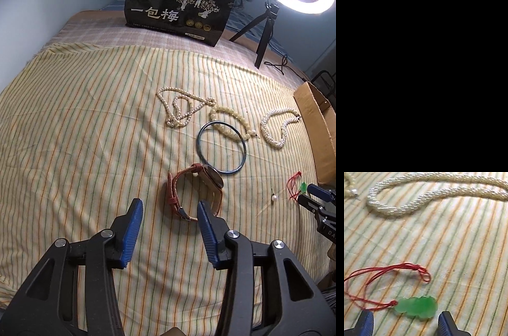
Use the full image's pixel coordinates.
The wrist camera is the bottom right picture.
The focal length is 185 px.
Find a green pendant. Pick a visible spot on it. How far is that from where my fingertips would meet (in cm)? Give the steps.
Where the fingertips would meet: pixel (405, 316), depth: about 12.9 cm
Green pendant: pixel (418, 307), depth: about 13.3 cm
Forward = object depth - fingertip depth = 13.3 - 12.9 = 0.4 cm
Right of the fingertips: about 0.9 cm
Down from the fingertips: about -0.6 cm
Distance = sqrt(forward^2 + right^2 + down^2) = sqrt(0.4^2 + 0.9^2 + (-0.6)^2) = 1.2 cm
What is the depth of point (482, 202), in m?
0.18
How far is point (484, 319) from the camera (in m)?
0.13
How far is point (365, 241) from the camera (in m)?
0.16
